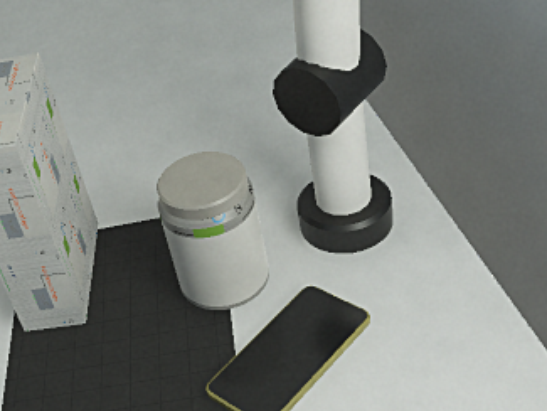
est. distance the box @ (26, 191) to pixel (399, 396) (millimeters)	337
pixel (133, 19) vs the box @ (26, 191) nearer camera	box @ (26, 191)
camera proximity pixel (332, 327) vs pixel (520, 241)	pixel (332, 327)
